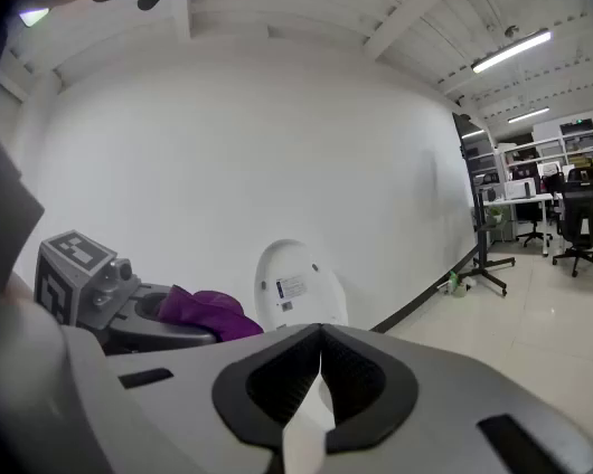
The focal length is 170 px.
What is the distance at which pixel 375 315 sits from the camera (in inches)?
47.89

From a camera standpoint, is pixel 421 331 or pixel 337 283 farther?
pixel 421 331

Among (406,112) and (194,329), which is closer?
(194,329)

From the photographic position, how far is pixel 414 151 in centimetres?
143.2

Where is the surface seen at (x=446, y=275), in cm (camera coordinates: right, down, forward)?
(178.1, 47.8, 152.9)

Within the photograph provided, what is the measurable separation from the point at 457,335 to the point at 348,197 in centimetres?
140.1

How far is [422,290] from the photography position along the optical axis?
1.405 meters

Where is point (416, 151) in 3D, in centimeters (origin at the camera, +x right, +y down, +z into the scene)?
(128.4, -95.3, 144.4)

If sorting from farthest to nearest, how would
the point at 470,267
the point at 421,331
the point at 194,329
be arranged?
the point at 470,267, the point at 421,331, the point at 194,329

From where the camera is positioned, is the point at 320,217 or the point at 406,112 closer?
the point at 320,217

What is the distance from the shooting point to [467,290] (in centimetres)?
123.8

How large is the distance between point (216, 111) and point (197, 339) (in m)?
1.268

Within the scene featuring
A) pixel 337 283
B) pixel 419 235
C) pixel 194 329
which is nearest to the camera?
pixel 194 329

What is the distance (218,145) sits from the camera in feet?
3.039

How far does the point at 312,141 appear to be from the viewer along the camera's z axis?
1094 mm

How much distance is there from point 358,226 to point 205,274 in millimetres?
1044

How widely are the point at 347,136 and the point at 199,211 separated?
3.840 ft

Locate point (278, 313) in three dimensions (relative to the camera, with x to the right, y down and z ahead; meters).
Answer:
(-0.093, 0.361, 0.769)

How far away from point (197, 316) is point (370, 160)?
148.4cm

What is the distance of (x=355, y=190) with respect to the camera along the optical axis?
1.184 meters

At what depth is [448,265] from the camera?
1572 millimetres

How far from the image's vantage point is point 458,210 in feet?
5.530

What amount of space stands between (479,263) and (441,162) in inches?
54.05
